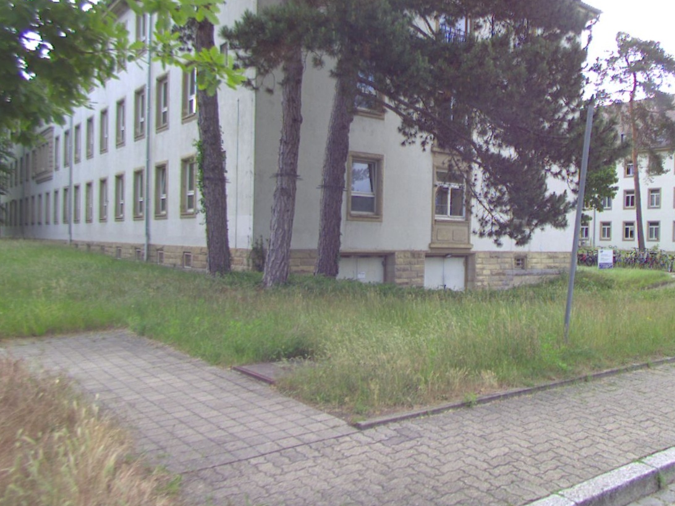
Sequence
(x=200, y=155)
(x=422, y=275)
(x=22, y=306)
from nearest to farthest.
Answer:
(x=22, y=306)
(x=200, y=155)
(x=422, y=275)

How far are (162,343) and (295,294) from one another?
10.9ft

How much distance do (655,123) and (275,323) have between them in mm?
58652

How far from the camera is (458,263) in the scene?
24112mm

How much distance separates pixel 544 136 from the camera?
1376 cm

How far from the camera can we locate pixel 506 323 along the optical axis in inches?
266

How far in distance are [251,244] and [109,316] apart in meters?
9.24

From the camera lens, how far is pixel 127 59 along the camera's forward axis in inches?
140

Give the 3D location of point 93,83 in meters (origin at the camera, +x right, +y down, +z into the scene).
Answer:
(-1.48, -1.00, 3.89)

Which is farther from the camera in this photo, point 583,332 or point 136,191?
point 136,191

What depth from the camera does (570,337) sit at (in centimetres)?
702

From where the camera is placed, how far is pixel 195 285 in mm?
13514

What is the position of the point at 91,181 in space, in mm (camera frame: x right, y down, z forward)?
(-13190, -3736, 34474)

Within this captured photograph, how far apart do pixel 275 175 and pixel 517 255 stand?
49.5 ft

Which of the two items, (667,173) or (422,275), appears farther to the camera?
(667,173)

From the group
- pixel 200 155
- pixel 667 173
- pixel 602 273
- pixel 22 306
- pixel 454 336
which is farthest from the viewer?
pixel 667 173

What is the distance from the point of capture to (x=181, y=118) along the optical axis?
2340cm

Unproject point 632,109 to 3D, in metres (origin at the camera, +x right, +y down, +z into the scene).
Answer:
(27.31, -12.88, 54.56)

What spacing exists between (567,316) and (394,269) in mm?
13703

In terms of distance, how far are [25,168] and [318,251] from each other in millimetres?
45049

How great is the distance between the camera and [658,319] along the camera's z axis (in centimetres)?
814

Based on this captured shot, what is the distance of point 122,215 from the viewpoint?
2969 centimetres

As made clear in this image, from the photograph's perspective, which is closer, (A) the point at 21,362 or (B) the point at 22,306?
(A) the point at 21,362
